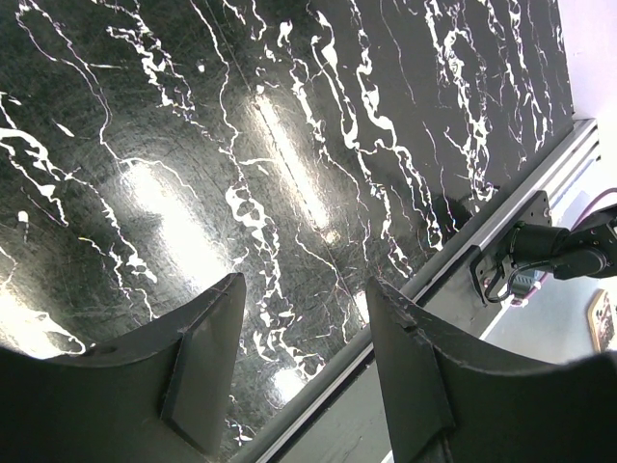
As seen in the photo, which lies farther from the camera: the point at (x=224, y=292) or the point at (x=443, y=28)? the point at (x=443, y=28)
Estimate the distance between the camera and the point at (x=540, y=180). 57.1 centimeters
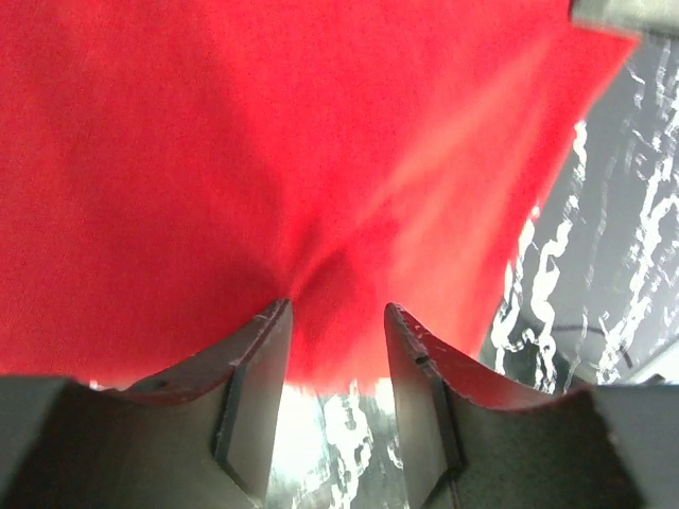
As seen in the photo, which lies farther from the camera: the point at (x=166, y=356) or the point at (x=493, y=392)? the point at (x=166, y=356)
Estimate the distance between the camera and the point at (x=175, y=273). 13.4 centimeters
